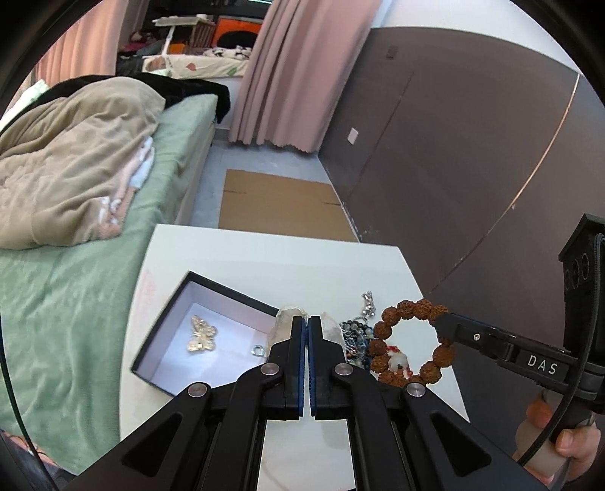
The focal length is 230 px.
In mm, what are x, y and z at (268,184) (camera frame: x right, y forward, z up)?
(-205, 1264, 444)

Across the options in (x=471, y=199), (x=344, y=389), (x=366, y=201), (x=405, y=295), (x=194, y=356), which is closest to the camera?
(x=344, y=389)

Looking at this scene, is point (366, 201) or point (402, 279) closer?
point (402, 279)

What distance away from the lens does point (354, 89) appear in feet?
3.972

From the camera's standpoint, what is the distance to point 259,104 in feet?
4.078

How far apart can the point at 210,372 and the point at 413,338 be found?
0.278 m

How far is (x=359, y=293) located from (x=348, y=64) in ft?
5.218

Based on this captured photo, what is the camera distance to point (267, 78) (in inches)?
43.68

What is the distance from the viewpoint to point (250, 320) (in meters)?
0.242

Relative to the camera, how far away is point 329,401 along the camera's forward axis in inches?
2.59

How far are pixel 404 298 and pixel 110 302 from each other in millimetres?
428

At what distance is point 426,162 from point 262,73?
1113 mm

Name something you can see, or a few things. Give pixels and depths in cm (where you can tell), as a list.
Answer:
- bracelet (385, 332)
- open black jewelry box (159, 340): 17.5 cm
- small silver ring (258, 351)
- dark wall (453, 170): 63.0 cm
- beige blanket (75, 162)
- gold butterfly brooch (202, 334): 22.4 cm

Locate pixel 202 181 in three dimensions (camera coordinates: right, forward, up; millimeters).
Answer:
(-548, 1118, 437)

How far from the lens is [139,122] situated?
395mm

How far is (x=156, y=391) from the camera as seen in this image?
0.169 m

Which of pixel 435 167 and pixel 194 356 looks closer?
pixel 194 356

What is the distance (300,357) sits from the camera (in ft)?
0.283
